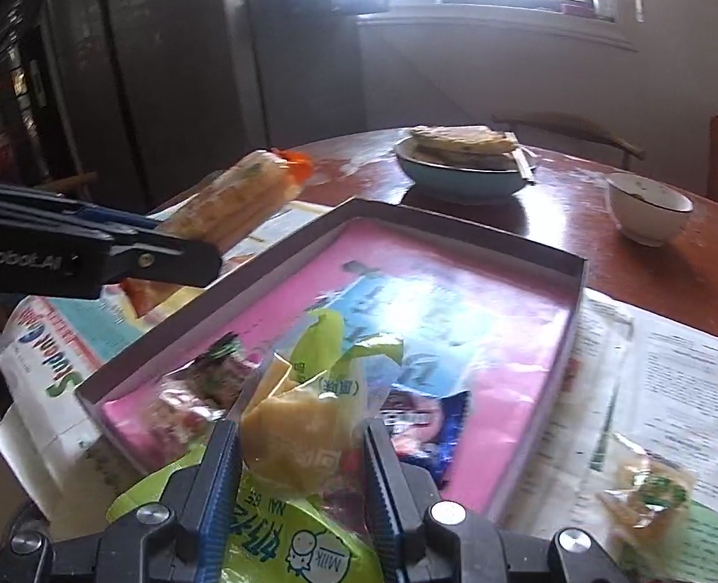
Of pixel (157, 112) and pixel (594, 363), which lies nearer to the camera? Pixel (594, 363).
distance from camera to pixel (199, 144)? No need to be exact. Approximately 40 in.
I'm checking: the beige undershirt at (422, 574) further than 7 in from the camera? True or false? No beige undershirt in view.
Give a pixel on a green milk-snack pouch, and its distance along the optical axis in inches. (300, 435), 4 in
